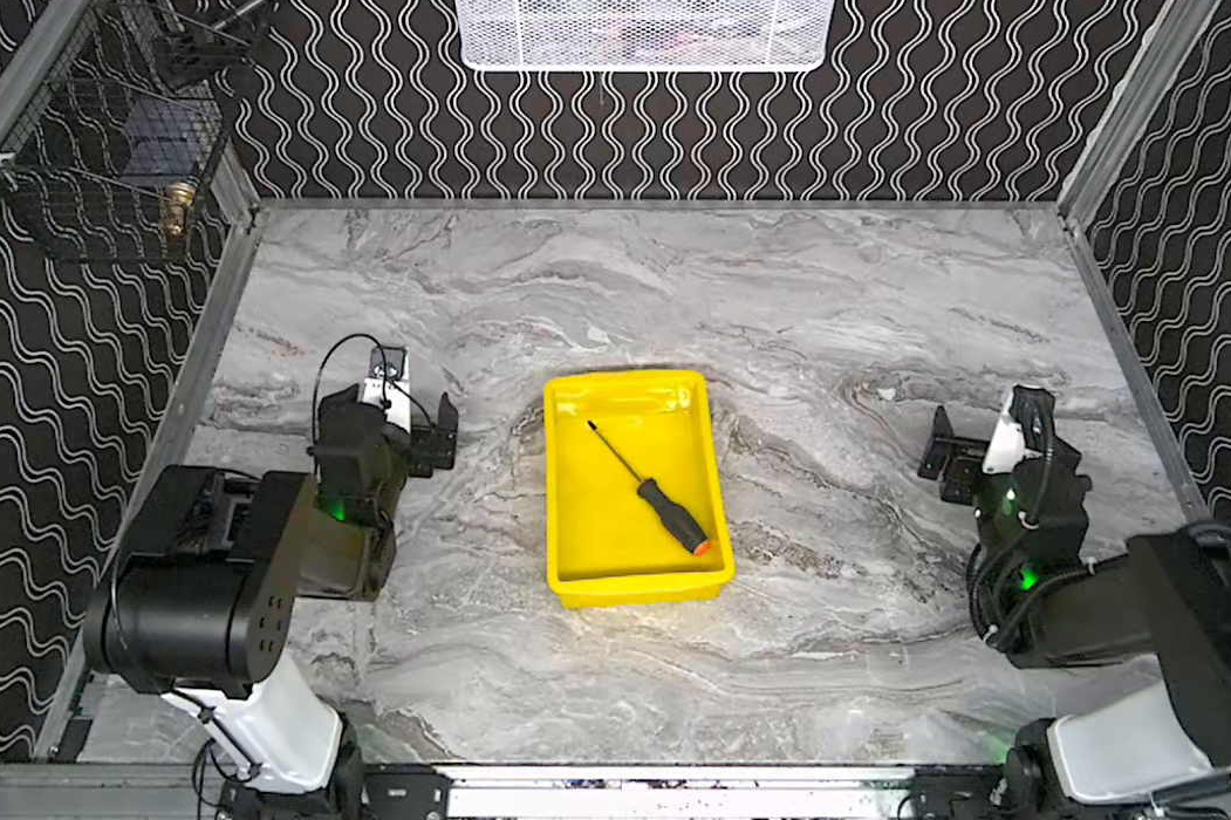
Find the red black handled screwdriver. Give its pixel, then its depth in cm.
(670, 516), 91.8 cm
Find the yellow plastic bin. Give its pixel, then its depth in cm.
(634, 500), 94.4 cm
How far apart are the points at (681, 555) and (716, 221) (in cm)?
49.0
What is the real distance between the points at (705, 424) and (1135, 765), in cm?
46.5
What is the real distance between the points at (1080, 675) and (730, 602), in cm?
33.9
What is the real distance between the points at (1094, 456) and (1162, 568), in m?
0.53
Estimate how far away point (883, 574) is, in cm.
90.1
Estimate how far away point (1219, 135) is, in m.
0.97
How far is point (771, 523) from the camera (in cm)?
93.8
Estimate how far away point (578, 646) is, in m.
0.86
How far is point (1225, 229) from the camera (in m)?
0.96
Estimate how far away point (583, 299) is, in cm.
113.0
